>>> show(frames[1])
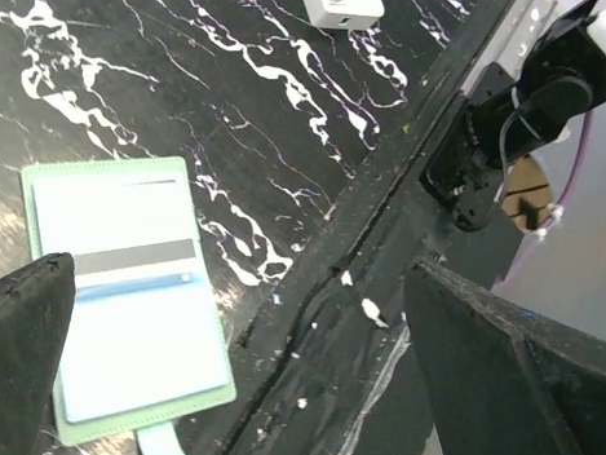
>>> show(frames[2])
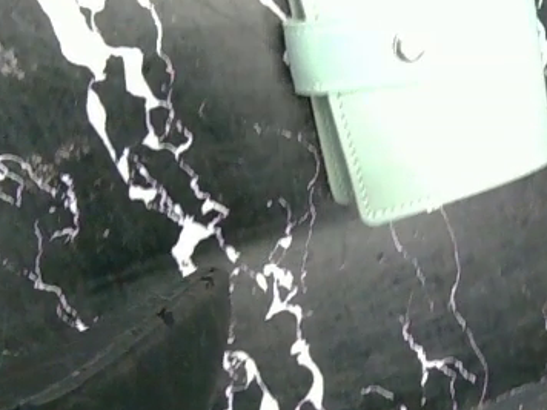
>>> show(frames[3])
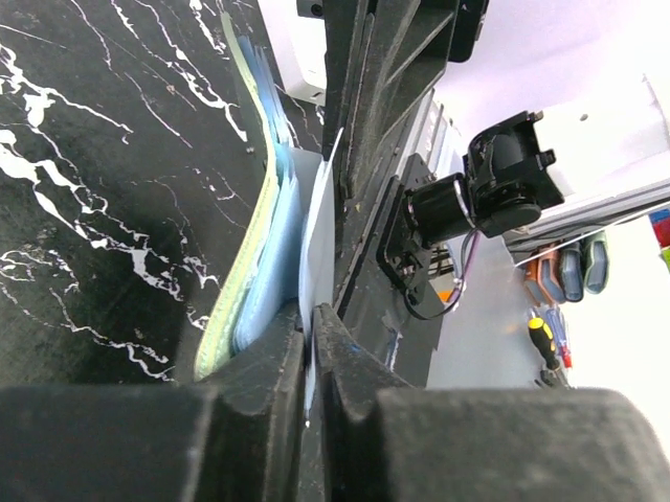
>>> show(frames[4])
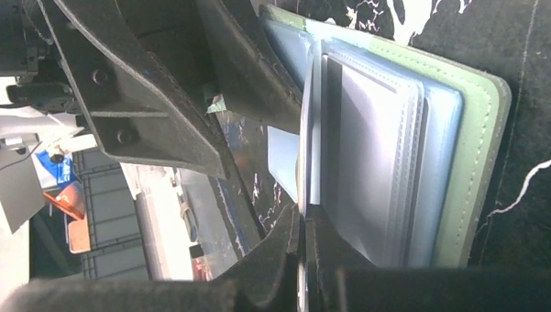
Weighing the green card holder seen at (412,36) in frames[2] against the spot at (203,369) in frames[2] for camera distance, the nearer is the spot at (203,369) in frames[2].
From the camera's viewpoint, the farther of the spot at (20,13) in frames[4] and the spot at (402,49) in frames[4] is the spot at (20,13) in frames[4].
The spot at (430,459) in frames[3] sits 3 centimetres from the camera.
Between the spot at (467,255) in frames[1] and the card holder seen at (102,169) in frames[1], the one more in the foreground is the card holder seen at (102,169) in frames[1].
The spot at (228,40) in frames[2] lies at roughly 21 centimetres from the camera.
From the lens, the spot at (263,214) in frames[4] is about 33 centimetres away.
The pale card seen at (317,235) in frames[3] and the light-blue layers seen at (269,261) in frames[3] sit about 2 centimetres from each other.
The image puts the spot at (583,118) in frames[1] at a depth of 67 centimetres.
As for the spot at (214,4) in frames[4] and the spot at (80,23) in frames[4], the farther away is the spot at (214,4) in frames[4].
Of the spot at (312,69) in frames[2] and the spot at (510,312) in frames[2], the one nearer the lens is the spot at (312,69) in frames[2].
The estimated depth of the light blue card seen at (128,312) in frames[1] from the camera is 32 centimetres.
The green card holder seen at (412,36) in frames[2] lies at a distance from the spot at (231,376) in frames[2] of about 13 centimetres.
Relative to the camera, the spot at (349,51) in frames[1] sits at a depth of 50 centimetres.
